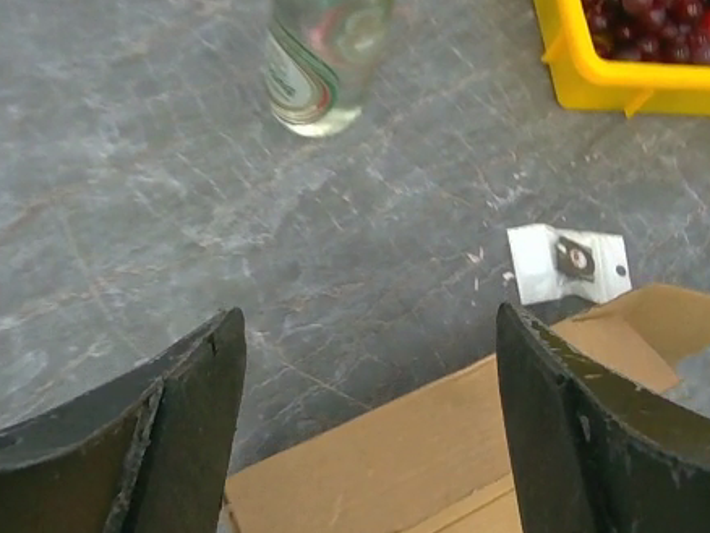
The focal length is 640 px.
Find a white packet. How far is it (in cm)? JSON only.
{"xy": [556, 263], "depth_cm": 40.7}
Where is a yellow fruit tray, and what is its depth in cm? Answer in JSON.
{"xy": [589, 81], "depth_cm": 41.4}
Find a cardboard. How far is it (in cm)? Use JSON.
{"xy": [376, 524], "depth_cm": 23.7}
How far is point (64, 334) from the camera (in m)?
0.34
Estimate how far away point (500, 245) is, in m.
0.41
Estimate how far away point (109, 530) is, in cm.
7.3
